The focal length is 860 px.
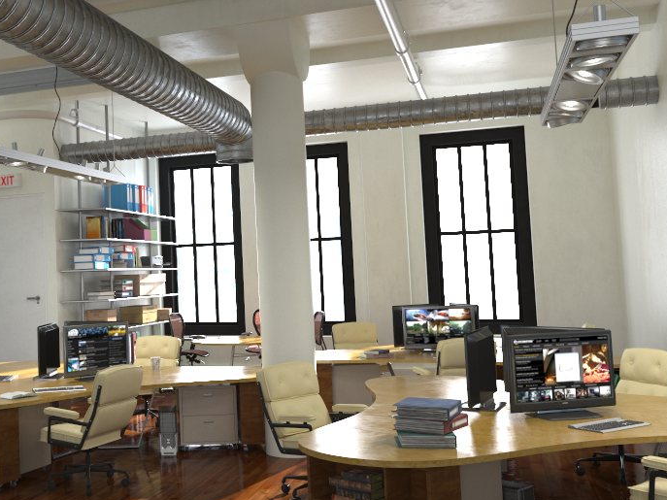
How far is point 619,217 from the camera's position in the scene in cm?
1391

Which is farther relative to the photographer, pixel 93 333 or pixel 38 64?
pixel 38 64

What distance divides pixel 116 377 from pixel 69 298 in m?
5.87

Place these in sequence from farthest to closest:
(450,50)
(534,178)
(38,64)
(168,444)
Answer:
(534,178)
(450,50)
(38,64)
(168,444)

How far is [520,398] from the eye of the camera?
613 centimetres

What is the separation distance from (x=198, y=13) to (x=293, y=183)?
1901 millimetres

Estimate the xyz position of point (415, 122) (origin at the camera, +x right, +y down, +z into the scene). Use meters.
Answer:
(0.95, -1.53, 10.80)

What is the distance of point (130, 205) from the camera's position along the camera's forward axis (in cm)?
1351

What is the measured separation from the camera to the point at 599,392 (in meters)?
6.39

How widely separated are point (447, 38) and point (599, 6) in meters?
5.83

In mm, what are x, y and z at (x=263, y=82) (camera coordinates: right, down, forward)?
(-669, -1641, 8449)

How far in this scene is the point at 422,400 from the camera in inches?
214

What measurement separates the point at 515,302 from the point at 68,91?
13911mm

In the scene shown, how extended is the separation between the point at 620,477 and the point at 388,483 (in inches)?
123

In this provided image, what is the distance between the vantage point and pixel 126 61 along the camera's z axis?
6.59 metres

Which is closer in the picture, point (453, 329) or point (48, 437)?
point (48, 437)

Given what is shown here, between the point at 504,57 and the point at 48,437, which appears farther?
the point at 504,57

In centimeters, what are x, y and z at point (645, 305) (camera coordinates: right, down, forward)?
(384, 68, 1222)

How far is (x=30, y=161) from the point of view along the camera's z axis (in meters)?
7.79

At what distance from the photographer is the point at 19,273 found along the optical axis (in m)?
12.1

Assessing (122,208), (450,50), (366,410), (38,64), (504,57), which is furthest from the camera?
(122,208)

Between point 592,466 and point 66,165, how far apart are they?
5584 millimetres

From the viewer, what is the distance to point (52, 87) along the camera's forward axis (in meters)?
9.06
